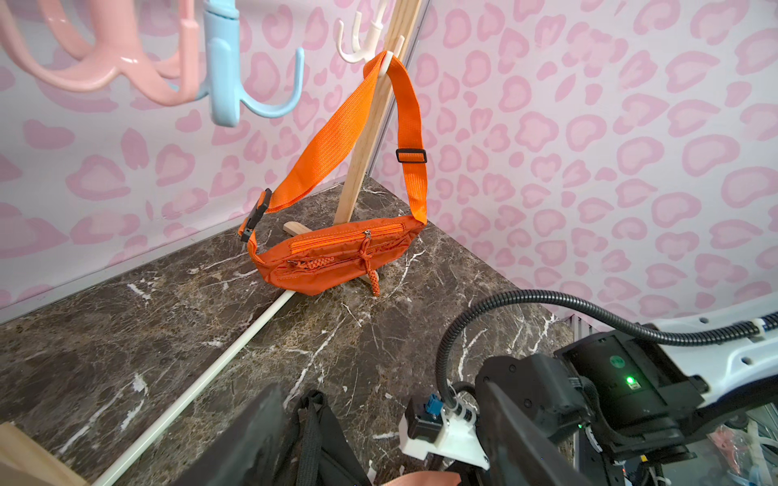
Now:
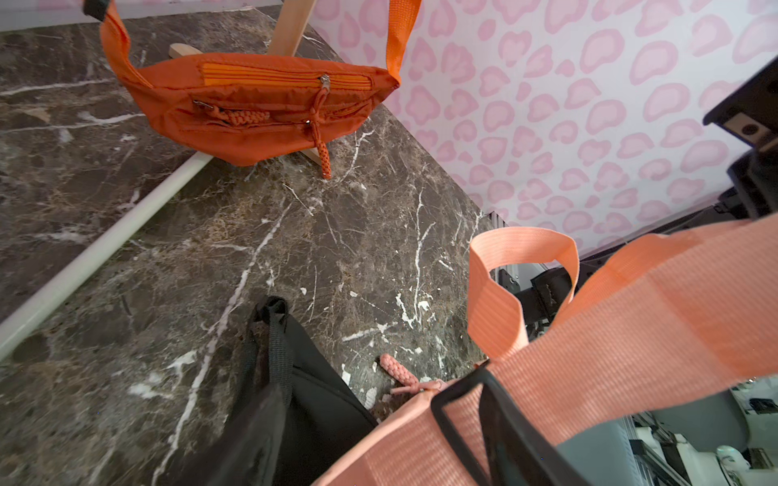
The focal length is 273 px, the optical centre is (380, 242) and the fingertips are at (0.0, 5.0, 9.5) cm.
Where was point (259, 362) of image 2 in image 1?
[298, 441]
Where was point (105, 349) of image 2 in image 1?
[218, 414]
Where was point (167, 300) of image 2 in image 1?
[254, 386]
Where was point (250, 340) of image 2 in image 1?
[295, 422]
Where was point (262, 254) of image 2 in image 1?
[318, 357]
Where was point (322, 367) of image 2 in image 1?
[347, 457]
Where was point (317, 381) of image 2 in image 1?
[341, 468]
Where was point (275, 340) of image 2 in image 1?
[309, 425]
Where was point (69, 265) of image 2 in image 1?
[215, 361]
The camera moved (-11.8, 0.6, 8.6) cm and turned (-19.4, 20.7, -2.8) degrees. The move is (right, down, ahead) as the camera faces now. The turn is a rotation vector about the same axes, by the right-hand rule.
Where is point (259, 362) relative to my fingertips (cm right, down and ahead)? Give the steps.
In image 1: (298, 441)
Lens distortion: small
Corrected for the turn = (298, 441) rotated by (19.4, -20.7, 2.8) degrees = (190, 339)
Shift in x = 190 - 259 = -69 px
Pixels from centre = 190 - 380 = -190 px
Depth = (focal length × move right - pixels from centre × move ahead) / shift = (273 × (-11.8) - (-190) × 8.6) / (-69) = (-3221.4 - (-1634)) / (-69) = -1587.4 / (-69) = 23.0 cm
Right of the camera ≈ -10.2 cm
Down from the camera ≈ 9.5 cm
From the fingertips = (right, down, depth) - fingertips = (-10.2, 9.5, 23.0) - (0.0, 5.0, 9.5) = (-10.2, 4.5, 13.5) cm
Between the fingers? no
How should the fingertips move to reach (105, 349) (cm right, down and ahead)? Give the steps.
In image 1: (218, 414)
Lens distortion: small, but non-square pixels can throw off triangulation
Depth ≈ 19.6 cm
Right of the camera ≈ -19.8 cm
Down from the camera ≈ 7.3 cm
From the fingertips = (right, down, depth) - fingertips = (-19.8, 7.3, 19.6) - (0.0, 5.0, 9.5) = (-19.8, 2.3, 10.1) cm
Between the fingers? no
